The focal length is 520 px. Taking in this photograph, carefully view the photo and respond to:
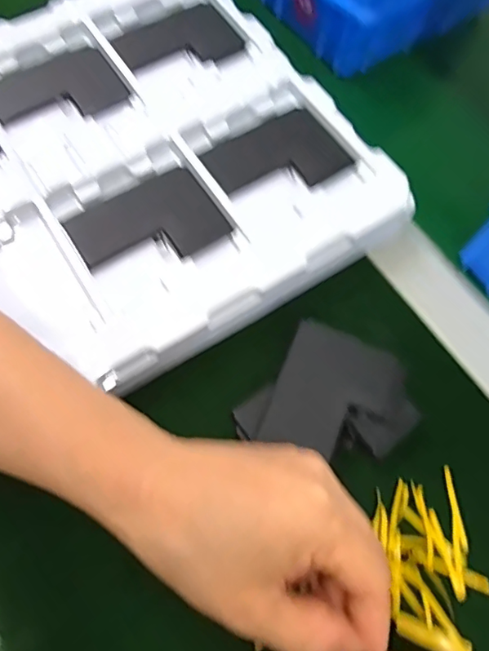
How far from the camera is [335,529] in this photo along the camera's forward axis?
20.3cm

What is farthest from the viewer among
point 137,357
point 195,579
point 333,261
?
point 333,261

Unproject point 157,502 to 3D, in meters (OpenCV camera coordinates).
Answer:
(-0.035, 0.068, 0.203)

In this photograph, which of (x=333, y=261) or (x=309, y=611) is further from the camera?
(x=333, y=261)

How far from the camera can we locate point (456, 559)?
293 millimetres

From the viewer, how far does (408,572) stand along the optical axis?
28.4 centimetres

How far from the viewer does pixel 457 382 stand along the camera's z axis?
42.5 cm

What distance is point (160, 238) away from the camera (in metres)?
0.314

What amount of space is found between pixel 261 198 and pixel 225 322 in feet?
0.294

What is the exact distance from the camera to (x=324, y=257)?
0.319 meters

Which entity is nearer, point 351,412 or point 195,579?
point 195,579

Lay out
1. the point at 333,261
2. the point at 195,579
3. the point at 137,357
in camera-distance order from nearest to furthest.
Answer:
the point at 195,579 < the point at 137,357 < the point at 333,261

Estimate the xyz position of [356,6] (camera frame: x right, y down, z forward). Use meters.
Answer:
(0.079, -0.230, 0.362)

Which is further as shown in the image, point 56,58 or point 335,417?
point 56,58

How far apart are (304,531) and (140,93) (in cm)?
30.0

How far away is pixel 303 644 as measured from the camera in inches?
8.24

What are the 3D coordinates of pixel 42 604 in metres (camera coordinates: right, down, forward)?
(-0.099, 0.134, 0.251)

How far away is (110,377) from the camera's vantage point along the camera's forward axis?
279 millimetres

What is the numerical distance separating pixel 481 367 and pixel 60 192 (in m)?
0.302

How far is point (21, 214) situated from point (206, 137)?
13.3cm

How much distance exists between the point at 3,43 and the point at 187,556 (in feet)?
1.171

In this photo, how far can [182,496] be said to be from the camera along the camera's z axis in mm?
203

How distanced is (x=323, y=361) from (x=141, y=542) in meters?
0.145
